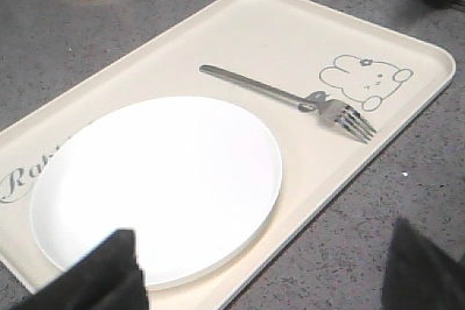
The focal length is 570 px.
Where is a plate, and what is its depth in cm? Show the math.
Position in the image: (180, 170)
Opposite edges: (33, 192), (277, 192)
Apparent span = 277 - 33 = 244 px
Actual span: about 18.2 cm
Distance = focal length * actual span / apparent span = 570 * 18.2 / 244 = 42.5 cm
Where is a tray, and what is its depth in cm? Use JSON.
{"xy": [277, 37], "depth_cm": 57.3}
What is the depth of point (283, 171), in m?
0.439
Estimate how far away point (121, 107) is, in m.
0.519
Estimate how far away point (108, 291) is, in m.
0.093
